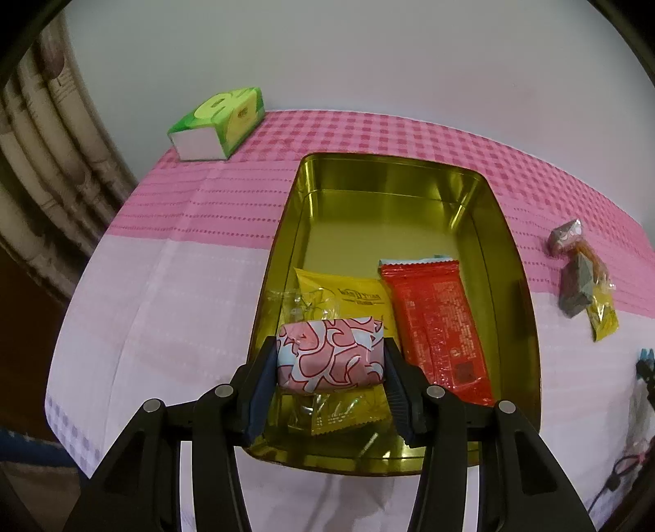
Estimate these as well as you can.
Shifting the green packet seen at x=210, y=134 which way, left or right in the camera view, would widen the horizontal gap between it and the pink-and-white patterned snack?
left
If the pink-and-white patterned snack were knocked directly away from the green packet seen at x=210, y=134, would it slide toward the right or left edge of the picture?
right
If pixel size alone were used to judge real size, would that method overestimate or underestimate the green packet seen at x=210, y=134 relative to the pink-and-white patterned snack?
underestimate
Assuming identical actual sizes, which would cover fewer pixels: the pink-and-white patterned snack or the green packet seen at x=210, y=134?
the green packet
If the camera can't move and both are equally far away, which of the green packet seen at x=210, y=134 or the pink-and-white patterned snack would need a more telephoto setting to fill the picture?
the pink-and-white patterned snack
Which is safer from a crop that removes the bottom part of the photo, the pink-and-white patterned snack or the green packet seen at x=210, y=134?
the green packet
